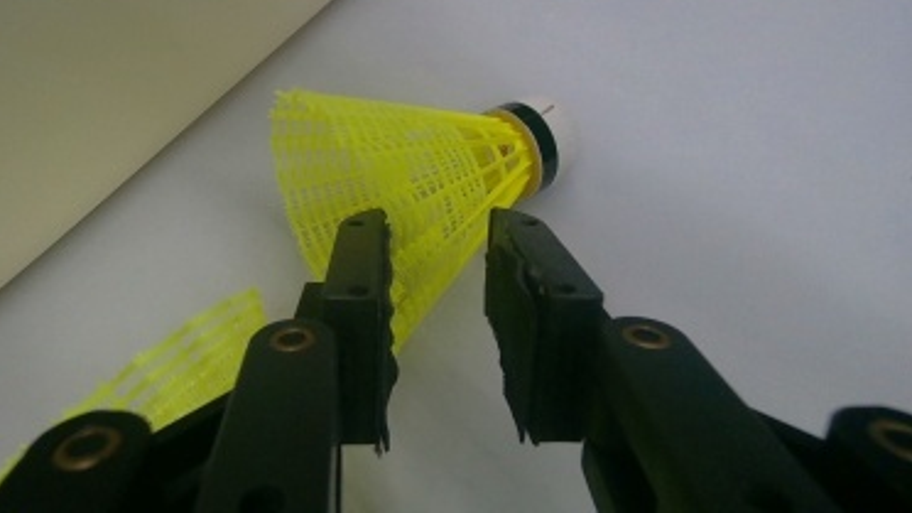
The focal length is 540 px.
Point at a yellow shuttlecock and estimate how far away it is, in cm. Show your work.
Pixel: (427, 163)
Opposite edges: (405, 340), (417, 107)
Size in pixels = √((417 − 405)² + (340 − 107)²) = 233 px
Physical size ≈ 5.0 cm
Depth = focal length × physical size ÷ size in pixels = 540 × 5.0 ÷ 233 = 11.6 cm
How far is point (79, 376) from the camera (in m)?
0.143
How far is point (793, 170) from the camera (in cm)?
15.9
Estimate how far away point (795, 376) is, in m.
0.136
